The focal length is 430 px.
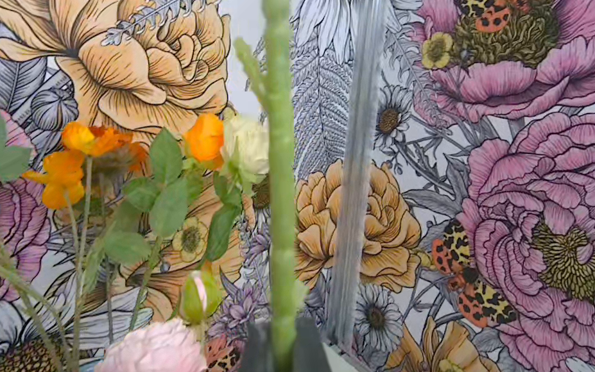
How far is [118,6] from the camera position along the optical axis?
20.40 inches

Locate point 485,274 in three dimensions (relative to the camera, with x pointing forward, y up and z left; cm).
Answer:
(72.4, -12.2, -29.3)

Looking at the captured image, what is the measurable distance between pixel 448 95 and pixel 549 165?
0.588 ft

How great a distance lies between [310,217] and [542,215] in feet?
1.260

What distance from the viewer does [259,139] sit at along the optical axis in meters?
0.488

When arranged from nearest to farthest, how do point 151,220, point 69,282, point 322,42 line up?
1. point 151,220
2. point 69,282
3. point 322,42

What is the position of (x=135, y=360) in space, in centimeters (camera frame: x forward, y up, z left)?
(26.7, -9.0, 9.4)

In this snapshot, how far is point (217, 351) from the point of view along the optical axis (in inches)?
30.86

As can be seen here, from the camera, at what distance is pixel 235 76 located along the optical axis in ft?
2.153

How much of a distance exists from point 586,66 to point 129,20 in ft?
1.993

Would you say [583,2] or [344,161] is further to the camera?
[344,161]

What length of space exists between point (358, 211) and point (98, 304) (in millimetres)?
489

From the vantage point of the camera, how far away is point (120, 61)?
54.1 centimetres

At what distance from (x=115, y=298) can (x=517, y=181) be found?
600 mm

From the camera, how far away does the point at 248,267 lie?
77.6 cm

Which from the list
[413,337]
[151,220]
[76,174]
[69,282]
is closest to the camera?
[76,174]

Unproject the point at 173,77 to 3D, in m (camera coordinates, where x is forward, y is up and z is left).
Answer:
(0.593, 0.147, 0.178)

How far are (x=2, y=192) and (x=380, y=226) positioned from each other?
24.65 inches

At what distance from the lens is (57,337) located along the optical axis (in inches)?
23.32

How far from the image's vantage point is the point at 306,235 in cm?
85.5

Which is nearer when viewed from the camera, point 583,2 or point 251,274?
point 583,2

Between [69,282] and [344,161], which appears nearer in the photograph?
[69,282]

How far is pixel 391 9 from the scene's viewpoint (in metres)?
0.775
